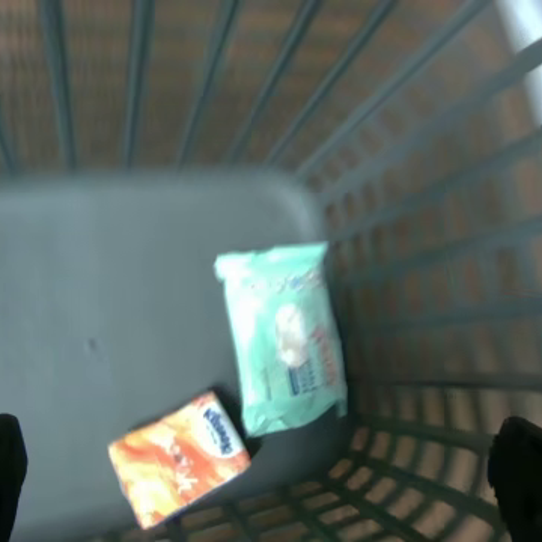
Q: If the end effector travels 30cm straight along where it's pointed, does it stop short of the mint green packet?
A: no
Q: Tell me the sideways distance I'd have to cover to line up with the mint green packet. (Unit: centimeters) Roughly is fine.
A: 2 to the right
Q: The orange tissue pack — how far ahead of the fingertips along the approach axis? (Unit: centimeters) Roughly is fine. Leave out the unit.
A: 15
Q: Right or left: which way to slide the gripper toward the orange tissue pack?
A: left
